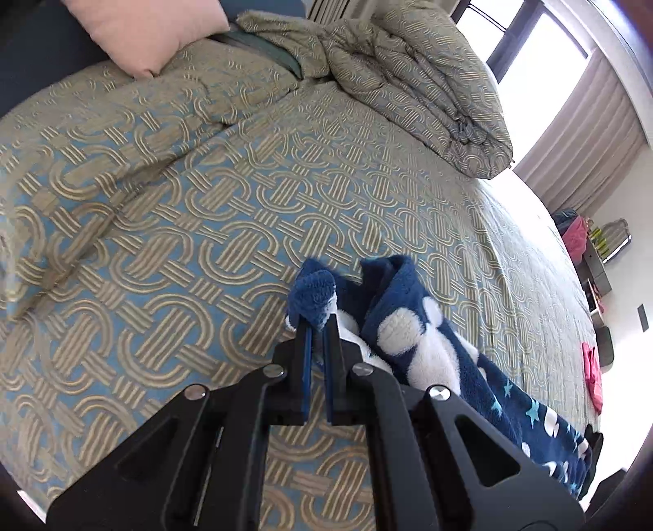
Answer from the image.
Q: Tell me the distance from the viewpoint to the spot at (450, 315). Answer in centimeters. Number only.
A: 30.5
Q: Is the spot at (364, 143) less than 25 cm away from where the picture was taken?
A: Nope.
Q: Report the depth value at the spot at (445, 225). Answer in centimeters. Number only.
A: 42.8
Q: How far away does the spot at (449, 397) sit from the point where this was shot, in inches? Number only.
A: 2.4
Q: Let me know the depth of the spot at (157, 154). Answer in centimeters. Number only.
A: 23.8
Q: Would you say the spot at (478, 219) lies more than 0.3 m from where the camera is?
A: Yep.
